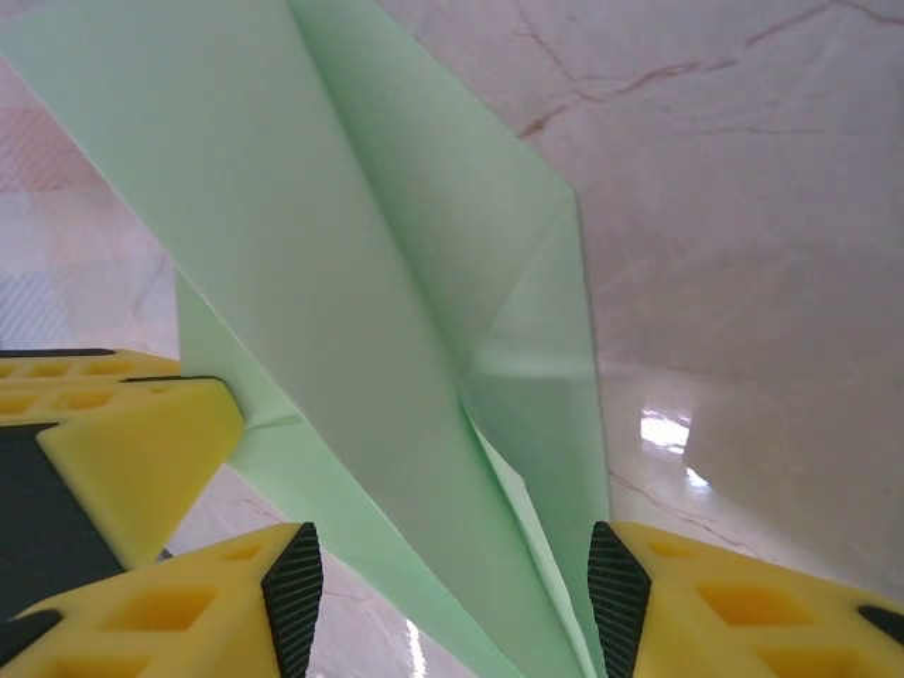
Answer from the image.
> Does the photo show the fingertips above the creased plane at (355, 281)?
no
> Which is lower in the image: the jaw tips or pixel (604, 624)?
pixel (604, 624)
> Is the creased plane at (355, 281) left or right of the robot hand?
left
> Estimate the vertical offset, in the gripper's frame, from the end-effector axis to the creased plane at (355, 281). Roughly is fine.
up by 3 centimetres
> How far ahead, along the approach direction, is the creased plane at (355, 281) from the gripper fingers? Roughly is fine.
5 centimetres
